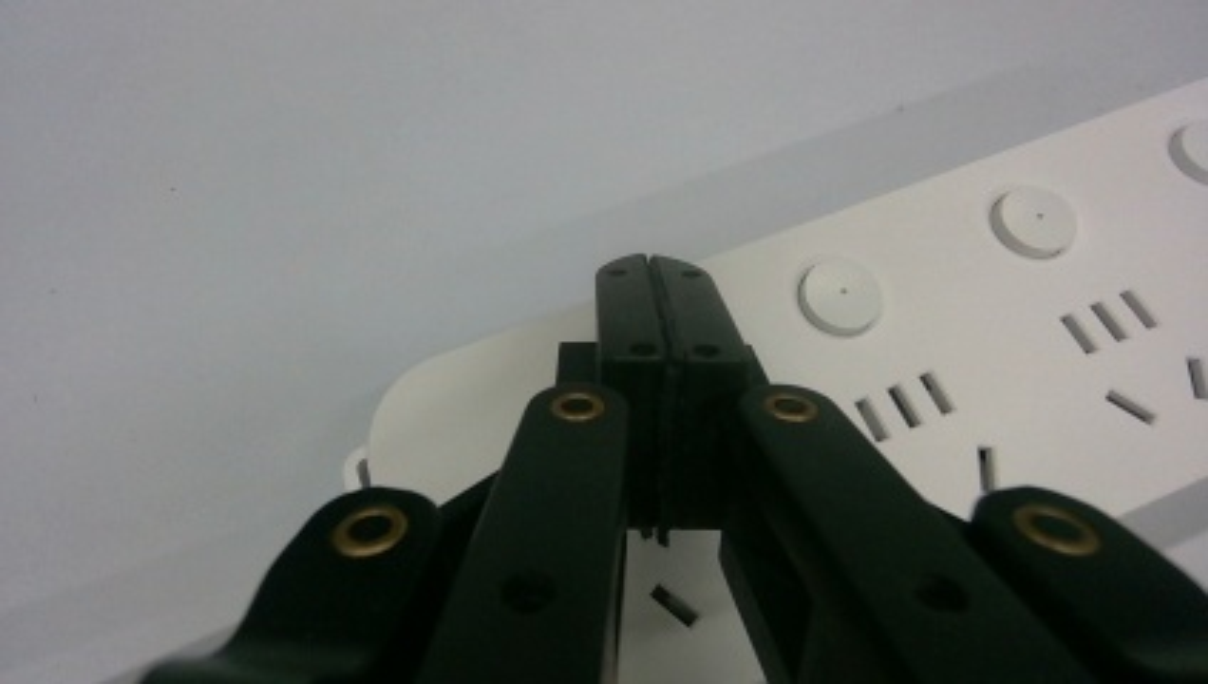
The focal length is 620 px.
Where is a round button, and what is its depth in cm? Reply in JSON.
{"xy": [839, 297], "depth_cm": 11.3}
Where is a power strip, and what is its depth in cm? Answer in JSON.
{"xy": [998, 329], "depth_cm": 11.1}
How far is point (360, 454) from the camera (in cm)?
13.3
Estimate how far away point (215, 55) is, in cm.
18.9
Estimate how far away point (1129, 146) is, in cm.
12.8
